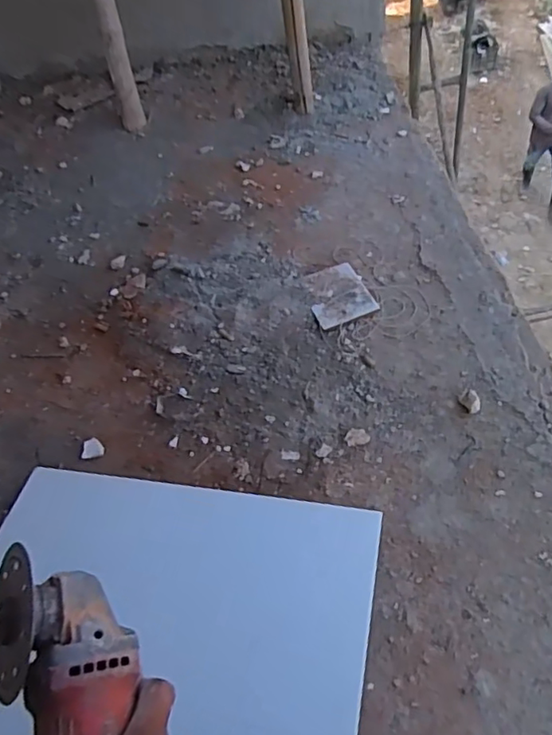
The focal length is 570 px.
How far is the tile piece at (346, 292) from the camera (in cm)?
102.0
